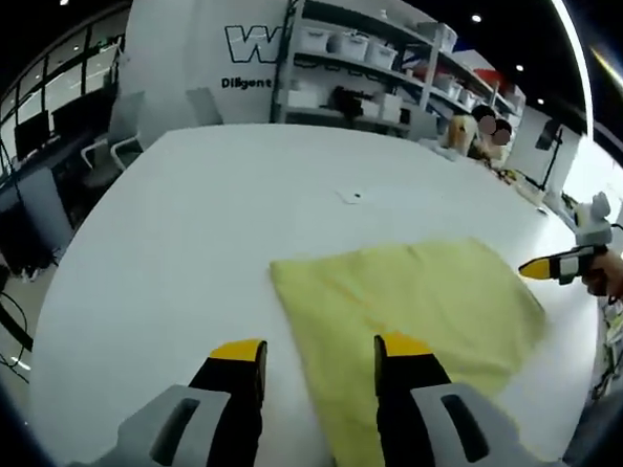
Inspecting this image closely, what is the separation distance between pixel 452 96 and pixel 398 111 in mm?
994

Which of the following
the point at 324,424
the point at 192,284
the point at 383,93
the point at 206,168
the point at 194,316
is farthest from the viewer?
the point at 383,93

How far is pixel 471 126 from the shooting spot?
1343mm

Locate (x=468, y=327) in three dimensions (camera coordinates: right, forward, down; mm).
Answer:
(170, 182, 101)

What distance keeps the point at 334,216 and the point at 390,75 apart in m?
2.601

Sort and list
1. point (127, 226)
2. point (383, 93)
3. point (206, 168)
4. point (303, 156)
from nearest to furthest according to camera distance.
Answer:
point (127, 226) < point (206, 168) < point (303, 156) < point (383, 93)

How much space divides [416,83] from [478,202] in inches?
82.31

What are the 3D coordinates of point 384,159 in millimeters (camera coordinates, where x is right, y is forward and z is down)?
(211, 601, -217)

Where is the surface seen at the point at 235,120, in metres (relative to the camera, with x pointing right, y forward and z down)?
(-0.824, 2.092, -1.221)

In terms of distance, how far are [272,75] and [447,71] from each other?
2605 mm

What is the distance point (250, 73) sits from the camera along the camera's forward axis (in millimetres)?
1837

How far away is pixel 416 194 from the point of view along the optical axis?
0.436 metres

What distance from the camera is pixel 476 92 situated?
2.404 metres

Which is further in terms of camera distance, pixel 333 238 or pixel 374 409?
pixel 333 238

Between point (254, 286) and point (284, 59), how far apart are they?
2451mm

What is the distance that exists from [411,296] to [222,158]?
17.60 inches

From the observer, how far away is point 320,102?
203.9 centimetres

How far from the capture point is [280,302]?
0.192 meters

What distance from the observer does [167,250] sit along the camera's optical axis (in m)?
0.216

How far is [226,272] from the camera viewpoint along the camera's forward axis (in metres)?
0.208

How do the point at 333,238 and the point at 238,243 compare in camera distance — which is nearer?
the point at 238,243

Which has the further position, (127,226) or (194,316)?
(127,226)

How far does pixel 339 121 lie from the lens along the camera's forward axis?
2.258m
